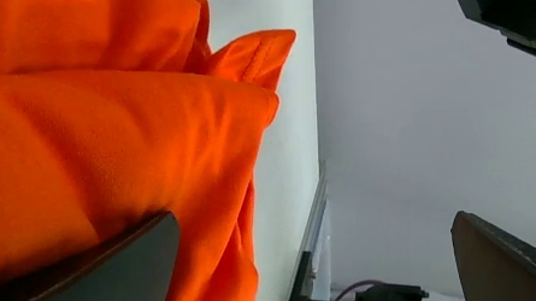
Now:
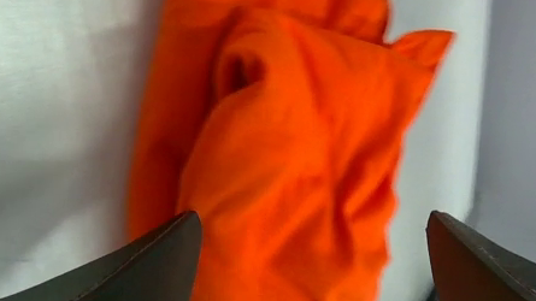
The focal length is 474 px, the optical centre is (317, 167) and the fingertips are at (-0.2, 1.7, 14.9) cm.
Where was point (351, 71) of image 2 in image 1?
[150, 140]
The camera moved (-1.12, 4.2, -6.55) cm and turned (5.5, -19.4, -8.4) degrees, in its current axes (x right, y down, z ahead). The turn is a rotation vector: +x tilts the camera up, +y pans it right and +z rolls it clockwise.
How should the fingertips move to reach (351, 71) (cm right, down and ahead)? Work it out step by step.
In image 1: (150, 140)
Lens distortion: small
With the camera's turn undone = (150, 140) rotated by (-5.5, 19.4, 8.4) degrees = (319, 175)
Parallax in y = 175 - 71 = 104 px
Pixels from centre = 175 - 167 = 8 px
Depth = (focal length × move down - pixels from centre × move ahead) / parallax = (474 × 4.2 - 8 × (-6.55)) / 104 = (1990.8 - (-52.4)) / 104 = 2043.2 / 104 = 19.6 cm
Right of the camera = (x - centre x) × depth / focal length = (351 - 317) × 19.6 / 474 = 1.4 cm
Down from the camera = (y - centre y) × depth / focal length = (71 - 167) × 19.6 / 474 = -4.0 cm
From the fingertips = (right, down, depth) - fingertips = (1.4, -4.0, 19.6) - (-0.2, 1.7, 14.9) = (1.6, -5.7, 4.7) cm
Between the fingers? no
